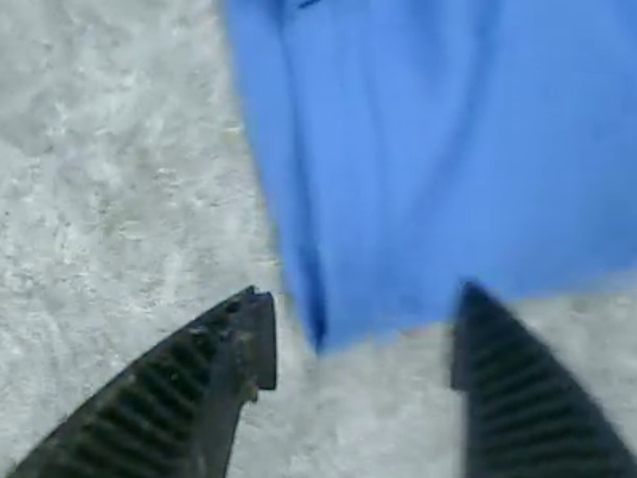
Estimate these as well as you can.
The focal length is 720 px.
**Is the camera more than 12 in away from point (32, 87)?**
No

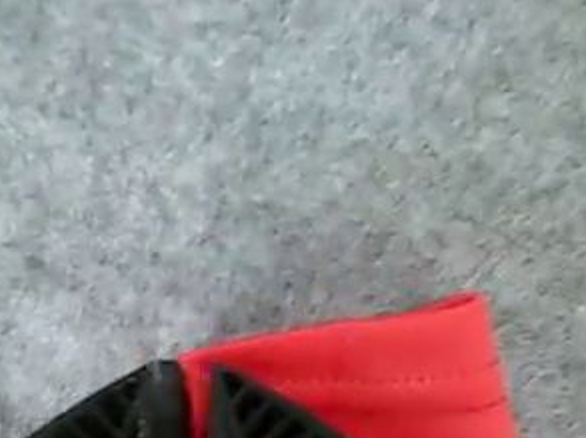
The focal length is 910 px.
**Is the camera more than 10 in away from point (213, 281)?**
No

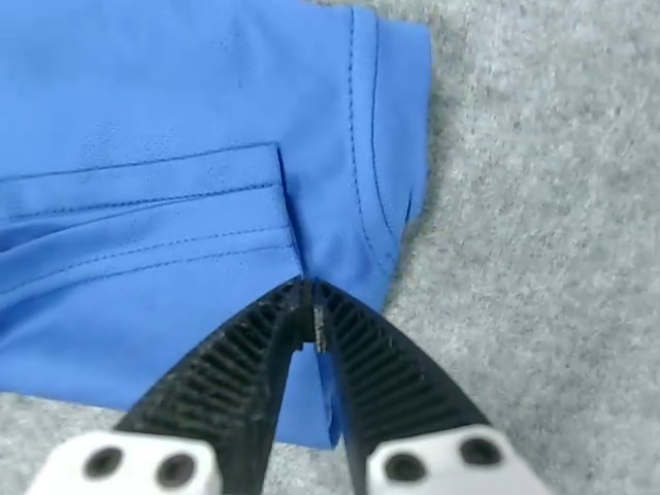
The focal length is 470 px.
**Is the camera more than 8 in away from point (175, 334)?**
No

